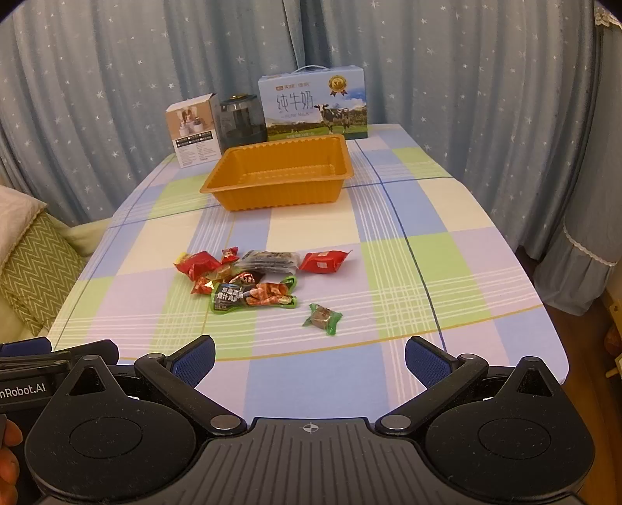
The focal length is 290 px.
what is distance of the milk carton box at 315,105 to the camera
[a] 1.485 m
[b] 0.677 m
[b]
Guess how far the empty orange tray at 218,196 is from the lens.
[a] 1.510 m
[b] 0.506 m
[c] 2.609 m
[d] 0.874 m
[b]
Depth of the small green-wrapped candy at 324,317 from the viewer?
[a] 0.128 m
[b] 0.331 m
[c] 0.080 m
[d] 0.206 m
[b]
